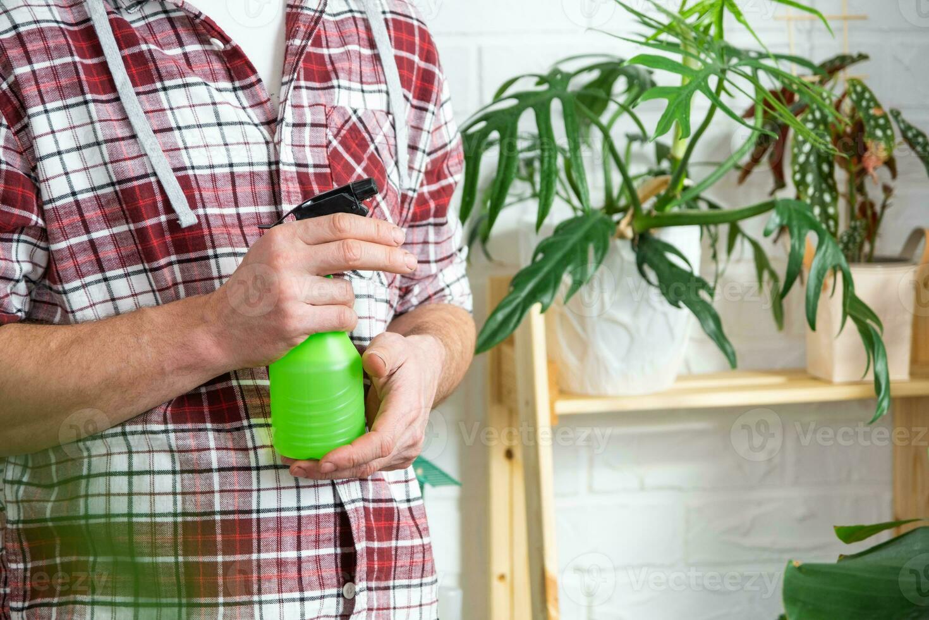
Distance of the green spray bottle from camera < 150 centimetres?
=> yes
Distance of the green leaf at pixel (814, 285) from camera < 200 centimetres?
=> yes
Distance of the polka dot leaf at pixel (816, 171) from camera < 60 centimetres?
=> no
Distance of the textured white pot at pixel (622, 326) from camera < 60 centimetres?
=> no
Distance of the black spray nozzle from camera < 45 centimetres?
=> no
Distance of the point at (255, 302) from camera < 40 centimetres?
=> no
Distance between the green spray bottle at pixel (320, 362) and the polka dot leaf at pixel (816, 171) please
A rough figure will do. Don't use digits.
=> sixty-nine centimetres
distance from the textured white pot at pixel (622, 326) to the green leaf at pixel (814, 285)? A rough figure will do. Don't use digits.
=> twenty-one centimetres
